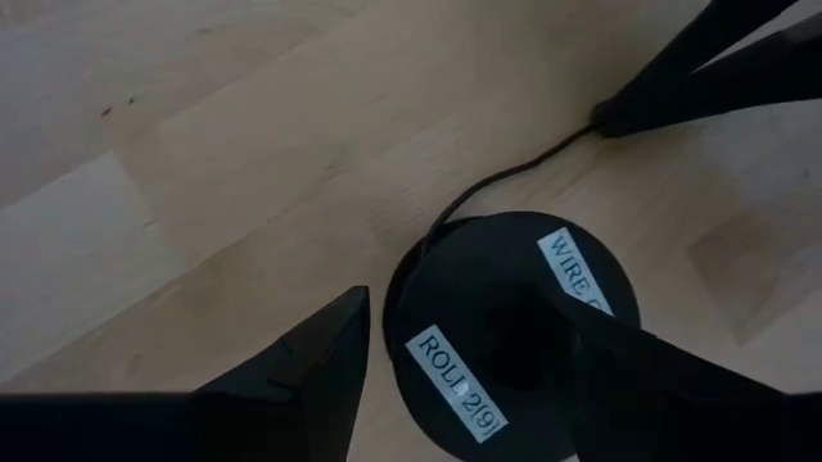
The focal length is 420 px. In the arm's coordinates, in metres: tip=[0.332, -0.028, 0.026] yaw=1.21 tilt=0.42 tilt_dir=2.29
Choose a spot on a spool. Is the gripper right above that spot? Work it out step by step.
Spool: pixel (514, 339)
Where the gripper would land: (452, 307)
Gap right in the picture: about 0.016 m
Gap up in the picture: about -0.008 m
Picture right, in the arm's axes = (cos(yaw), sin(yaw)) = (cos(1.21), sin(1.21)) = (0.353, 0.936)
Picture up, in the arm's axes = (-sin(yaw), cos(yaw)) = (-0.936, 0.353)
Move = gap right * picture right + gap up * picture up = 0.016 * (0.353, 0.936) + (-0.008) * (-0.936, 0.353) = (0.013, 0.012) m
Target = tip + move = (0.332, -0.028) + (0.013, 0.012) = (0.345, -0.016) m
Distance to move = sqrt(0.013^2 + 0.012^2) = 0.018 m
Lined up (within 0.02 m)? 0.018 < 0.02, so yes
